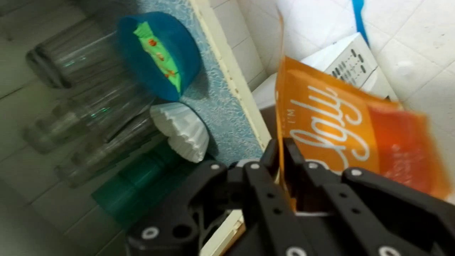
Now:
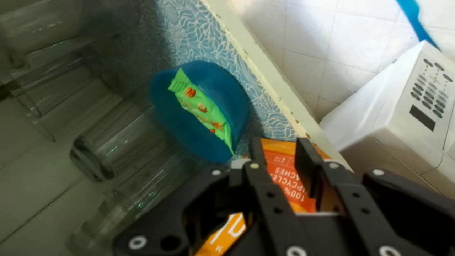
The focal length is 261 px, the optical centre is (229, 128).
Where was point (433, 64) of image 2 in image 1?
[357, 55]
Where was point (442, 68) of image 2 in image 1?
[362, 59]
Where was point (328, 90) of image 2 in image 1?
[280, 52]
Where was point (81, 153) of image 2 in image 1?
[41, 60]
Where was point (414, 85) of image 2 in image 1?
[334, 69]
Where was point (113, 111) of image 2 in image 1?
[75, 27]
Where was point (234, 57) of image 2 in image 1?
[190, 13]
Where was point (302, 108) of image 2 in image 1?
[236, 69]
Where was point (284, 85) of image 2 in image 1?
[226, 47]
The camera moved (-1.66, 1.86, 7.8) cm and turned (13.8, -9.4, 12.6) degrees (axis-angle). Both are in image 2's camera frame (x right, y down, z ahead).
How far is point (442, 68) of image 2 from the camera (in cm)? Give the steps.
Same point in image 1: (362, 59)
Lens distortion: small
Without the rotation = (362, 59) rotated by (-13.8, 9.4, -12.6) degrees = (400, 86)
Shift in x = 400 - 442 = -42 px
Pixels from centre = 400 - 229 = 171 px
Depth = (focal length · move right - pixels from centre · move ahead) / shift = (261 · (-1.66) - 171 · 7.8) / (-42) = (-433.26 - 1333.8) / (-42) = -1767.06 / (-42) = 42.1 cm
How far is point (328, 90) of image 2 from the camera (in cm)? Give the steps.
Same point in image 1: (280, 52)
Lens distortion: small
Without the rotation = (280, 52) rotated by (-13.8, 9.4, -12.6) degrees = (311, 101)
Shift in x = 311 - 328 = -17 px
Pixels from centre = 311 - 229 = 82 px
Depth = (focal length · move right - pixels from centre · move ahead) / shift = (261 · (-1.66) - 82 · 7.8) / (-17) = (-433.26 - 639.6) / (-17) = -1072.86 / (-17) = 63.1 cm
